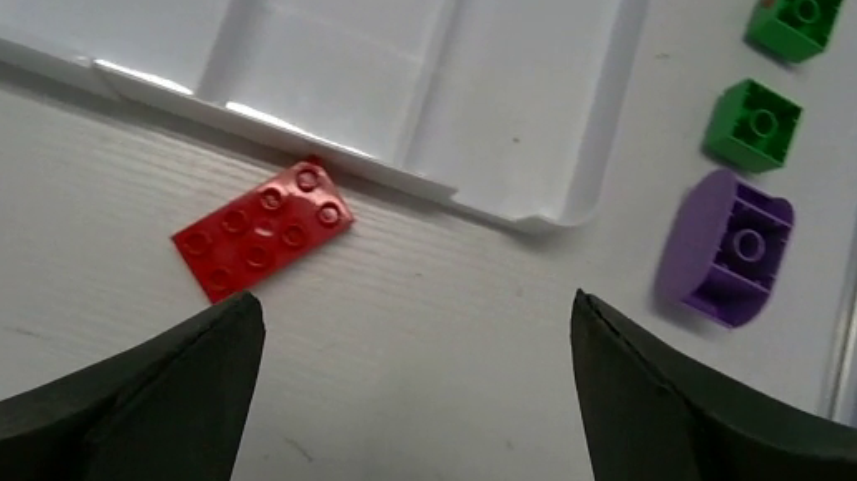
When the purple lego at x=724, y=251 is spotted after the red lego at x=288, y=216 during a straight side-to-side glance across the photo, toward which side, right or left, is the glance moving? Right.
Suppose you stand behind the camera facing the same way. Which shoulder, right or left, is the purple lego at x=724, y=251 farther from? Left.
